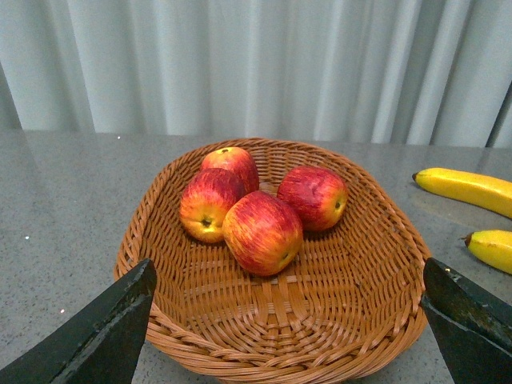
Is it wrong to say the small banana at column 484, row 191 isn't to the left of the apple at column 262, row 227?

No.

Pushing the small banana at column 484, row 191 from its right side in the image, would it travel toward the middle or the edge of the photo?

The middle.

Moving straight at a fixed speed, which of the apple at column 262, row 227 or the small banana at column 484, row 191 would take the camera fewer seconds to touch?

The apple.

